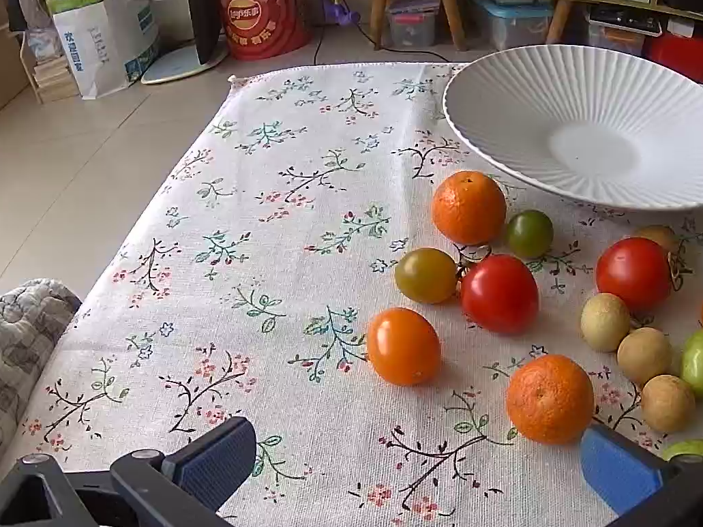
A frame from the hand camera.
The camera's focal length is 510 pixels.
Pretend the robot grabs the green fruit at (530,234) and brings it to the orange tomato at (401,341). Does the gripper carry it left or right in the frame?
left
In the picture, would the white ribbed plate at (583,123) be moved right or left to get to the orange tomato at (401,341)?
left
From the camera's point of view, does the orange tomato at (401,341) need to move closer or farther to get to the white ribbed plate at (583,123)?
farther
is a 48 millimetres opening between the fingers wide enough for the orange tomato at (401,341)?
yes
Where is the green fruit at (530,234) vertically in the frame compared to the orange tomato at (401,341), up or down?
up
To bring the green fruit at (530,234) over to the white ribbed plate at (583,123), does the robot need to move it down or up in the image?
up
